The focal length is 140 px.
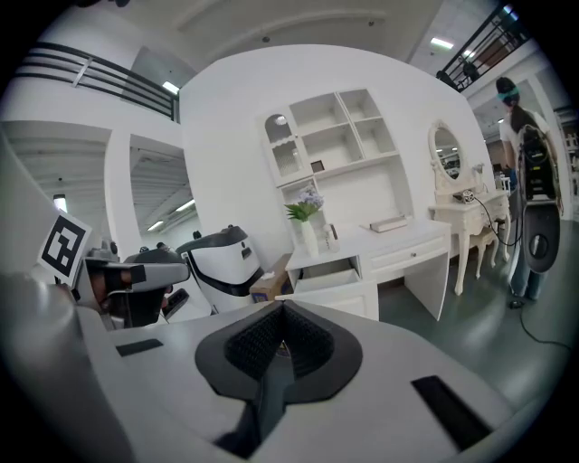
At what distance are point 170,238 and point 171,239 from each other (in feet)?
0.230

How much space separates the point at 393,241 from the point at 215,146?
6.036 ft

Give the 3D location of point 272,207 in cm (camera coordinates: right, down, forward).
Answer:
(-13.9, -23.4, 127.8)

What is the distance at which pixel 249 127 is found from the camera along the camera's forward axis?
1.180 m

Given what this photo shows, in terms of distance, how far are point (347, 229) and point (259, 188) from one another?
2.984 ft

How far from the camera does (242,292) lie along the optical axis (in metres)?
0.871

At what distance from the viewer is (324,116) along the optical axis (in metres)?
1.022

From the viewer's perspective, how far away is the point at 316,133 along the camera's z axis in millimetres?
898

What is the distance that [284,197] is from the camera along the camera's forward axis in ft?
3.394

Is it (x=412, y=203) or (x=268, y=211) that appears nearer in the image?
(x=412, y=203)

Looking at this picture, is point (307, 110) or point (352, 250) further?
point (307, 110)

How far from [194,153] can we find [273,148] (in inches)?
47.33

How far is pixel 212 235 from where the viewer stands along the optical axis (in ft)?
2.940

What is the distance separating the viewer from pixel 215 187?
1382 millimetres

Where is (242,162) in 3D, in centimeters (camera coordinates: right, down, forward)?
(-45.2, -71.0, 126.4)

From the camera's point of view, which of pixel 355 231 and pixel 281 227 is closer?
pixel 355 231

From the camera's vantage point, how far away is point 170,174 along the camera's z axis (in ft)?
6.203

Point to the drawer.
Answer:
(327, 274)
